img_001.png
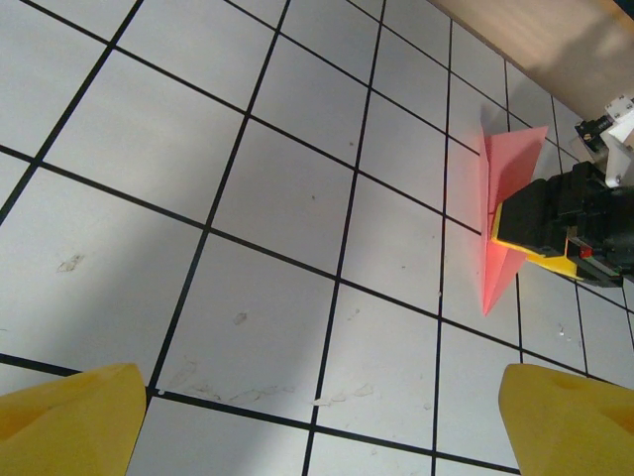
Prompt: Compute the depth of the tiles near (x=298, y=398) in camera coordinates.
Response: 24.3cm.

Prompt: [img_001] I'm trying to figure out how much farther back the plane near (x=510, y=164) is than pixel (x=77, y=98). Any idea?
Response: 15.1cm.

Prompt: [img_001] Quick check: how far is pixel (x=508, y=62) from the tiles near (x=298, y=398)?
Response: 52.8cm.

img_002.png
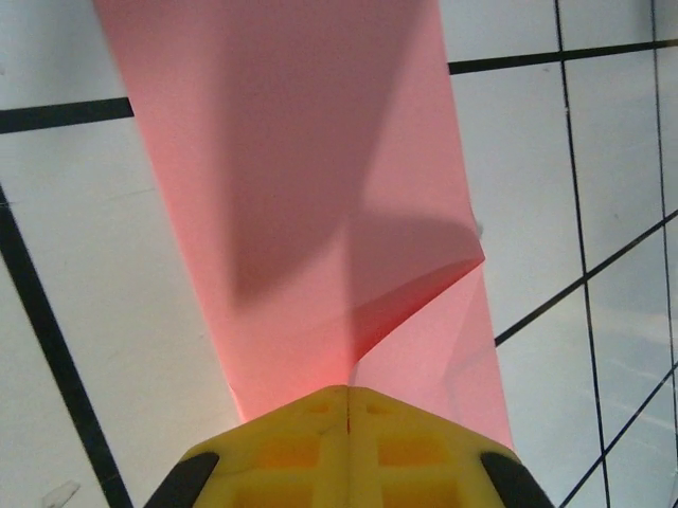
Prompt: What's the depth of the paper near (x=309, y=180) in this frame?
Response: 10.9cm.

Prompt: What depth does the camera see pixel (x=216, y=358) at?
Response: 9.8cm.

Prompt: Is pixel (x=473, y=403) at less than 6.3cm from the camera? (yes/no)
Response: No.

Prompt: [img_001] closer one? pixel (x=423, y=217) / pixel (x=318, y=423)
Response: Pixel (x=318, y=423).

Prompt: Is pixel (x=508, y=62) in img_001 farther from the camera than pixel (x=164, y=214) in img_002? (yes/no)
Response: Yes.

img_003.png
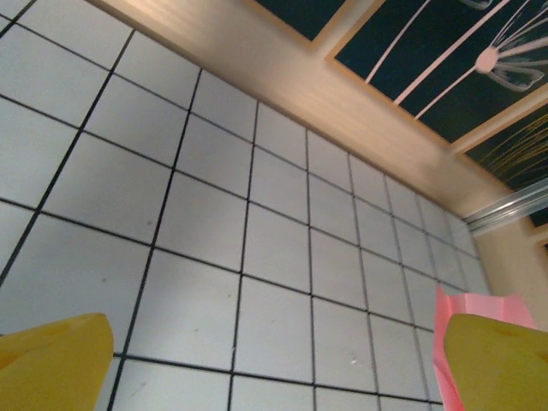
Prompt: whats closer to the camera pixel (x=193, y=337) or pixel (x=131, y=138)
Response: Pixel (x=193, y=337).

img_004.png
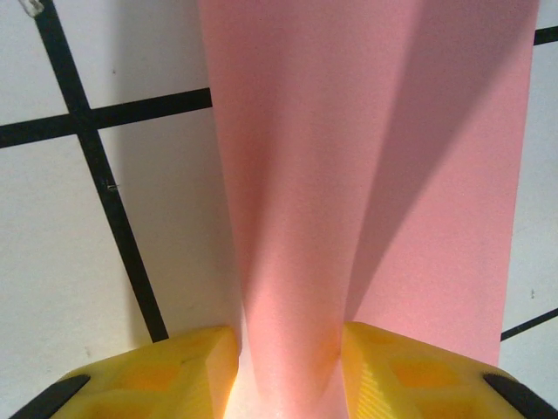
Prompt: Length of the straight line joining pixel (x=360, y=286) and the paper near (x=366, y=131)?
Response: 4.3cm.

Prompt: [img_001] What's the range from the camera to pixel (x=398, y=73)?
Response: 40.6cm.

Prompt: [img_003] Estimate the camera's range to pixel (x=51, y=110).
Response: 33.2cm.

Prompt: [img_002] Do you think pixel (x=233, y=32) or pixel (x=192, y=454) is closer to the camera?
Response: Pixel (x=192, y=454).

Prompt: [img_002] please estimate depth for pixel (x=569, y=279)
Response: 18.9cm.

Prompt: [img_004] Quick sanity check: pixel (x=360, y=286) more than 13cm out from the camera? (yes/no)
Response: No.

